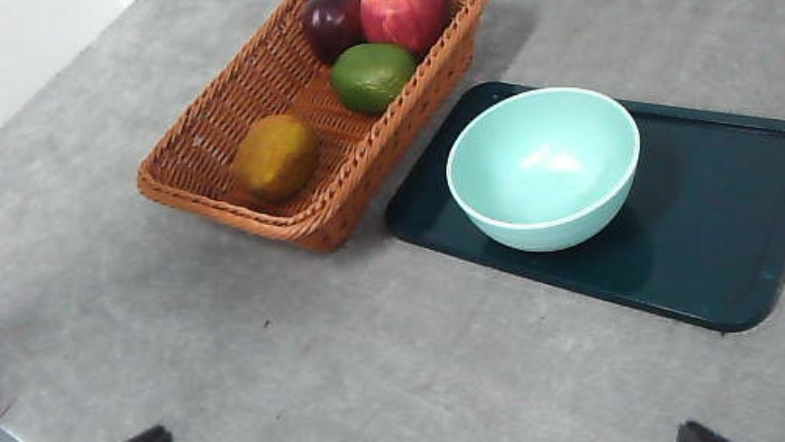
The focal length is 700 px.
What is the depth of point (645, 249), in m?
0.443
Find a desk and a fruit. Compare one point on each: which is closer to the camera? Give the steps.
Desk: at (429, 438), depth ≈ 41.4 cm
Fruit: at (277, 156), depth ≈ 53.1 cm
Depths: 41.4 < 53.1
Closer to the camera: desk
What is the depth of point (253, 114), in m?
0.609
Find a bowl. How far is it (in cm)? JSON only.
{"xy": [543, 166], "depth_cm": 49.2}
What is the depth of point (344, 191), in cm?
47.4
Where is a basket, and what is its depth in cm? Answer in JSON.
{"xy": [225, 108], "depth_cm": 59.0}
